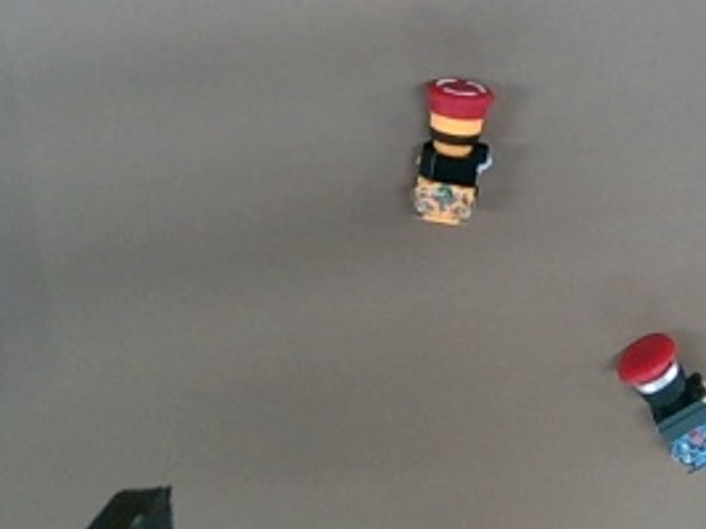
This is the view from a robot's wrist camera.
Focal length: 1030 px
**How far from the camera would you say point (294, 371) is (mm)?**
655 millimeters

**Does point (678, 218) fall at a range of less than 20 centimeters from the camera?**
nope

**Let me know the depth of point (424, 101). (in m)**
0.582 meters

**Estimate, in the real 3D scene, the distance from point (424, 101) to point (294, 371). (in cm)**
18.7 centimeters

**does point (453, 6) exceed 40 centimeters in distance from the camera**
yep

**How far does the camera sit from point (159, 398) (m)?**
0.676 meters

